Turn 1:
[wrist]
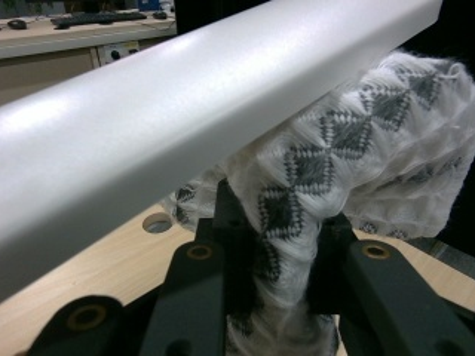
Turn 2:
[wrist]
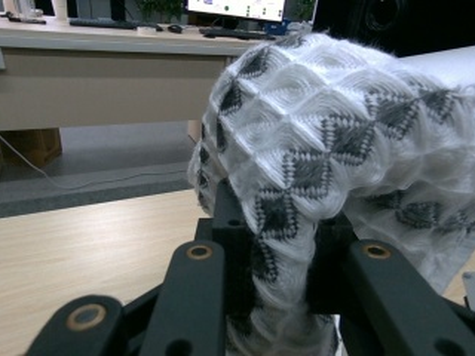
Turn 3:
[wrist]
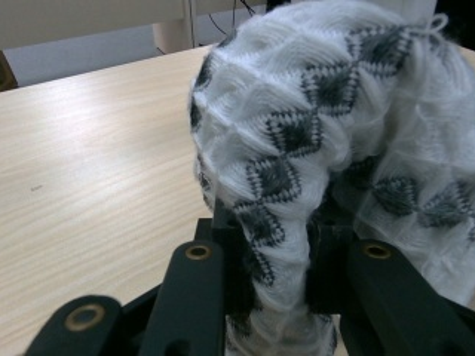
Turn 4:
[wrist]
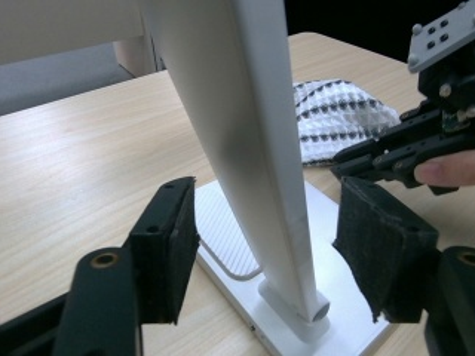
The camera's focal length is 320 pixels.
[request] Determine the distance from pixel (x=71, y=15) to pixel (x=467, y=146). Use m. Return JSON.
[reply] {"answer_m": 1.589}
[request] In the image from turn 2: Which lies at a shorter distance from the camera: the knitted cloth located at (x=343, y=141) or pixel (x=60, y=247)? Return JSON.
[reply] {"answer": "knitted cloth located at (x=343, y=141)"}
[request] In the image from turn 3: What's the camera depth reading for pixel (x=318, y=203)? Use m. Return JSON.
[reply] {"answer_m": 0.071}
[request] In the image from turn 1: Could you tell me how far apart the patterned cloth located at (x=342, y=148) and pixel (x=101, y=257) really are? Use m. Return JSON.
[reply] {"answer_m": 0.452}
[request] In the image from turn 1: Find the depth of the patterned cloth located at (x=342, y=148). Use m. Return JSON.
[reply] {"answer_m": 0.075}
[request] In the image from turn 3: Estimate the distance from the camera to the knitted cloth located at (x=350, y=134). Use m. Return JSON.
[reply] {"answer_m": 0.068}
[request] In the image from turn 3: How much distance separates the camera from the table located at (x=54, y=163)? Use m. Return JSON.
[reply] {"answer_m": 0.294}
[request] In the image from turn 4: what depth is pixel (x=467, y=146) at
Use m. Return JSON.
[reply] {"answer_m": 0.195}
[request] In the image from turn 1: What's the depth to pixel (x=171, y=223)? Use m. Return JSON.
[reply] {"answer_m": 0.515}
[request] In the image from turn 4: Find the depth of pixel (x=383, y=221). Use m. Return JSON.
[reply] {"answer_m": 0.077}
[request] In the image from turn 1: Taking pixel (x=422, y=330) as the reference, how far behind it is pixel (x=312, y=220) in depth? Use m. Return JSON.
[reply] {"answer_m": 0.025}
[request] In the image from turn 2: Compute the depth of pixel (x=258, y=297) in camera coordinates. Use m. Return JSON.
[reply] {"answer_m": 0.076}
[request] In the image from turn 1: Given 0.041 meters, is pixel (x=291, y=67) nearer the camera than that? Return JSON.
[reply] {"answer": false}
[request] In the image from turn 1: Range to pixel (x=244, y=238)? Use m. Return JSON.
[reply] {"answer_m": 0.078}
